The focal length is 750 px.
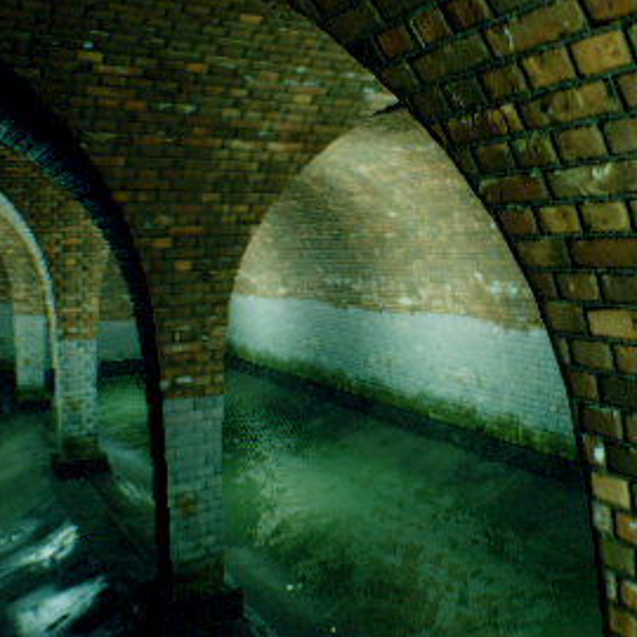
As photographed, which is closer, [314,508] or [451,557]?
[451,557]

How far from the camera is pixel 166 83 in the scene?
16.2ft

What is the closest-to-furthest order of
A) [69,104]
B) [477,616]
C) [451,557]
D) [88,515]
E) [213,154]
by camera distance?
[69,104] → [213,154] → [477,616] → [451,557] → [88,515]

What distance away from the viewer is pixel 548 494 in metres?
8.98

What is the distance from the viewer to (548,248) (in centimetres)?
190

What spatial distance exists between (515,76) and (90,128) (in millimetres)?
3974

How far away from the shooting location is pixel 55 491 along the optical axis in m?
10.3

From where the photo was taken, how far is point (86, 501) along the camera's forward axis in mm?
9827

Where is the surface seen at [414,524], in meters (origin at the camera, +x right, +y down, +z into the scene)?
(1.23, 2.50, 9.42)

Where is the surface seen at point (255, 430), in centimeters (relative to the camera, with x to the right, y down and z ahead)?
(-104, 201, 1462)

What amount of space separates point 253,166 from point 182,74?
40.0 inches

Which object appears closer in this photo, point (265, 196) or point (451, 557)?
point (265, 196)

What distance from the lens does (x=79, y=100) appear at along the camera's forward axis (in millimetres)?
4900

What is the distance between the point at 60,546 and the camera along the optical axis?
28.7 ft

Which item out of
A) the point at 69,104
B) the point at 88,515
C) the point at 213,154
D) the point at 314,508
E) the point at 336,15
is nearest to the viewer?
the point at 336,15

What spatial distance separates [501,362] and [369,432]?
332 cm

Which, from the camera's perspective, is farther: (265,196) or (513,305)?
(513,305)

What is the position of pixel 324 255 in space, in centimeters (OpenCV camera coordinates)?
(19, -124, 1452)

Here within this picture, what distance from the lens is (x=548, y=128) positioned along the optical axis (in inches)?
66.4

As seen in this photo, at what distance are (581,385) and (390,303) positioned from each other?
35.2ft

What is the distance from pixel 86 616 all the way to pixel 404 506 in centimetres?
418

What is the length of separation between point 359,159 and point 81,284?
4065 mm

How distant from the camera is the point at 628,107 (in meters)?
1.46
